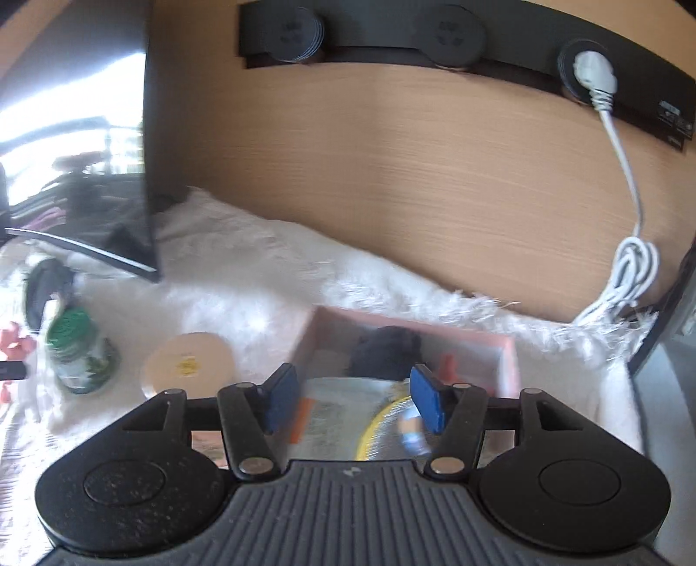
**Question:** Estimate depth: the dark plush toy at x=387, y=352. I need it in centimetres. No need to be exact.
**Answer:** It's about 26 centimetres away.

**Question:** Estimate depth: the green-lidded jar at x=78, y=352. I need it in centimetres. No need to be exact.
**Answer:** It's about 24 centimetres away.

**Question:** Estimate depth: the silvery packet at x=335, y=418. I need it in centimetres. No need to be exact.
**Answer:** It's about 23 centimetres away.

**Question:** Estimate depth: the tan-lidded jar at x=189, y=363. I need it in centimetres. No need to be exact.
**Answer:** It's about 20 centimetres away.

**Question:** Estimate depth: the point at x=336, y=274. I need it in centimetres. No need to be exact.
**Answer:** It's about 35 centimetres away.

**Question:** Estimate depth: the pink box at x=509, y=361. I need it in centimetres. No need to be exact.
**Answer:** It's about 27 centimetres away.

